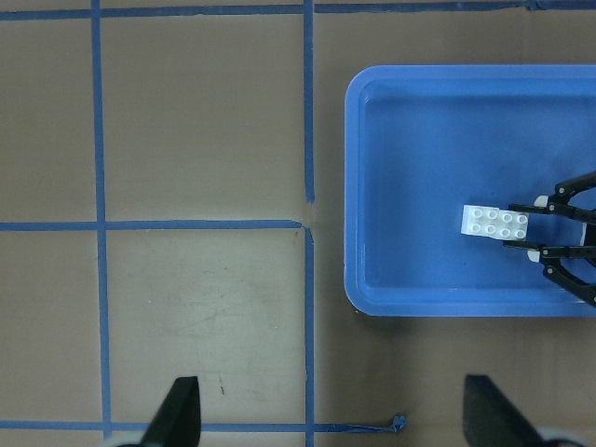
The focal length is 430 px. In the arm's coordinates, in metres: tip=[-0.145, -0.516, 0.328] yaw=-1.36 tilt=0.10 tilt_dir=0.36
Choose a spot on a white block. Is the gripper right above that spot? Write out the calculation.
White block: at (494, 223)
Going straight down, the gripper lands at: (318, 272)
Offset right in the picture ~ 0.190 m
Offset up in the picture ~ 0.053 m
Picture right, in the arm's axes = (cos(yaw), sin(yaw)) = (cos(-1.36), sin(-1.36)) = (0.209, -0.978)
Picture up, in the arm's axes = (-sin(yaw), cos(yaw)) = (0.978, 0.209)
Move = offset right * picture right + offset up * picture up = 0.190 * (0.209, -0.978) + 0.053 * (0.978, 0.209) = (0.092, -0.175) m
Goal = tip + move = (-0.145, -0.516) + (0.092, -0.175) = (-0.053, -0.691) m
Distance to move = sqrt(0.092**2 + (-0.175)**2) = 0.198 m
Lined up (within 0.02 m)? 0.198 >= 0.02, so no
